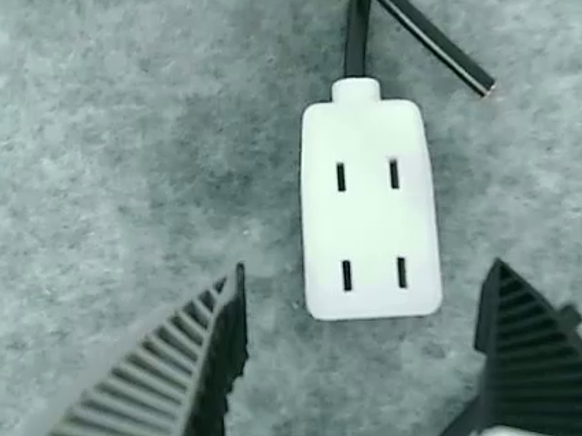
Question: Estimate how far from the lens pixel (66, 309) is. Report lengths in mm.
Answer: 160 mm.

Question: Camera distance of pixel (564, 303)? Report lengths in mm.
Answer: 160 mm.

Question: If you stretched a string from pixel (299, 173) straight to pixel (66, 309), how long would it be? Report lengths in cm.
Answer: 6.8 cm.

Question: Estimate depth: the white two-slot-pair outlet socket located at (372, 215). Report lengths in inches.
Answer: 5.5 in.

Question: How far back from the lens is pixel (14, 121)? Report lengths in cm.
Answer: 15.7 cm.

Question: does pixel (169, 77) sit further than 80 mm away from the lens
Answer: Yep.

